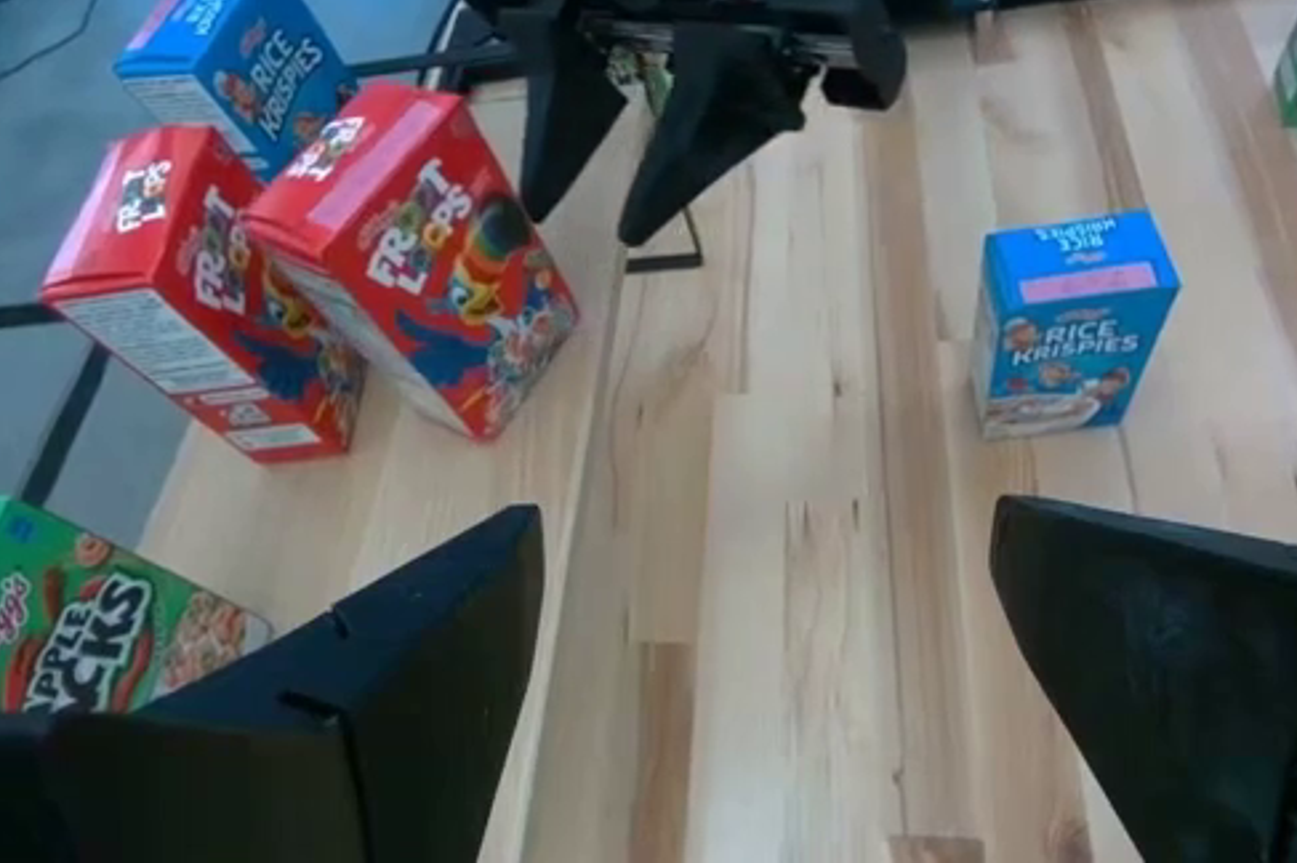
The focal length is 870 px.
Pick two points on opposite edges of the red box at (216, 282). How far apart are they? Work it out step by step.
True span ~ 12.2 cm
Edges: (94, 189), (358, 391)
Span in pixels = sqrt((358 - 94)**2 + (391 - 189)**2) = 332 px
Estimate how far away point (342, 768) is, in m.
0.06
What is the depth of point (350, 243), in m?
0.26
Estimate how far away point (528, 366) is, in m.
0.35
